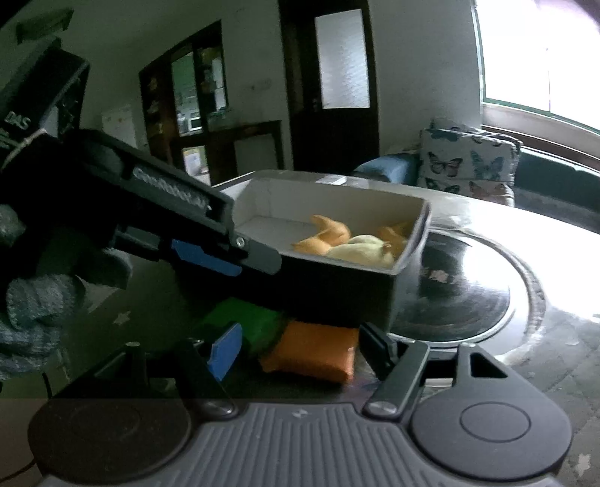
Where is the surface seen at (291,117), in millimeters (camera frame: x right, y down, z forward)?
(-89, -1311, 2318)

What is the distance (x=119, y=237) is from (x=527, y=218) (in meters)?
0.640

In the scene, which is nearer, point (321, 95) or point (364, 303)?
point (364, 303)

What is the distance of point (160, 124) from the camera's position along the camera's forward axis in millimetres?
3684

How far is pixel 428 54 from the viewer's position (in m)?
1.389

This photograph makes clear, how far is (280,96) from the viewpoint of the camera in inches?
88.97

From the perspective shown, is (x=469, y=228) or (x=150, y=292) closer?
(x=150, y=292)

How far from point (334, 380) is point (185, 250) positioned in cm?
14.3

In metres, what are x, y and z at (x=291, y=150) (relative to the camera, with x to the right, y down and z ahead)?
(-0.088, -1.035, 2.479)

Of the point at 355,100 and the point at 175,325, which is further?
the point at 355,100

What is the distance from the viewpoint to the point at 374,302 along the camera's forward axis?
195 millimetres

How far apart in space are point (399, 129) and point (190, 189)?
2068 mm

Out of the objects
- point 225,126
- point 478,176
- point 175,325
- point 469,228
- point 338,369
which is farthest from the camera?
point 225,126

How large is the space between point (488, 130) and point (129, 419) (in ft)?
8.004

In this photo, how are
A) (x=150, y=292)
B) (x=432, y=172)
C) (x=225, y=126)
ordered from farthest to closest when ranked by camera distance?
(x=225, y=126), (x=432, y=172), (x=150, y=292)

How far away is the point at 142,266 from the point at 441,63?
2.071m

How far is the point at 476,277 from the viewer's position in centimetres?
29.4

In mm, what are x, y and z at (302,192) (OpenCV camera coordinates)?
(2, -99, 400)

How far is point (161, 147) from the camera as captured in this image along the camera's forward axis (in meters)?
3.881

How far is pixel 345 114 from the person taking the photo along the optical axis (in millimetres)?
2199

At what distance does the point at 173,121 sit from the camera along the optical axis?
3.656 meters

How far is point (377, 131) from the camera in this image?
1.927 meters

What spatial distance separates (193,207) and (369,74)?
2.228 metres
